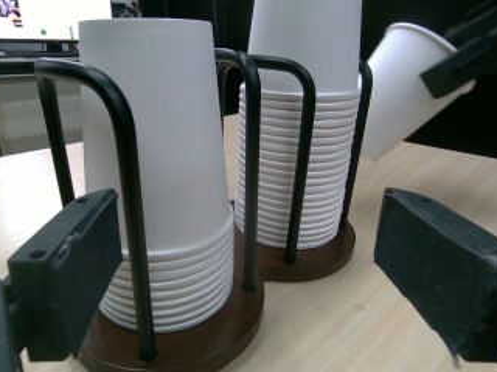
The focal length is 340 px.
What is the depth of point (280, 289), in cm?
20.4
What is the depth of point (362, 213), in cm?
29.6
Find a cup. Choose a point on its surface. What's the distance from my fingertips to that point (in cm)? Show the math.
Where the fingertips would meet: at (243, 208), depth: about 11.4 cm
Cup: at (412, 48), depth: about 24.0 cm
Ahead = object depth - fingertip depth = 24.0 - 11.4 = 12.6 cm
Right of the fingertips: about 13.2 cm
Down from the fingertips: about -10.7 cm
Straight-line distance = sqrt(ahead^2 + right^2 + down^2) = sqrt(12.6^2 + 13.2^2 + (-10.7)^2) = 21.2 cm
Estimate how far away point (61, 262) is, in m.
0.063
